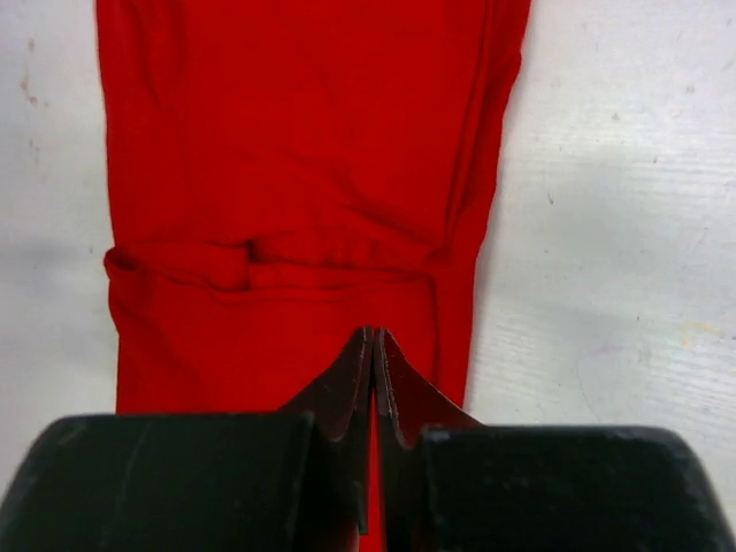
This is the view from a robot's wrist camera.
### Determine whether the surface at x=6, y=343 is positioned farther from the camera than the surface at x=239, y=267.
Yes.

### what depth is the surface at x=690, y=255 at
Tell me briefly.
The camera is 7.5 inches from the surface at x=690, y=255.

### Please compute the straight-line distance between the surface at x=541, y=355 and the surface at x=472, y=214. Tell me briefly.
My estimate is 3.0 inches.

### what is distance of the surface at x=358, y=492 to the camera
Tell me briefly.
Approximately 2.5 inches.

### Distance from the surface at x=690, y=255 to the surface at x=358, y=492? Tell me briefly.
Best guess: 7.5 inches.

### From where this photo was taken, how far away is the surface at x=472, y=214? Tell me briefly.
The depth is 8.5 inches.

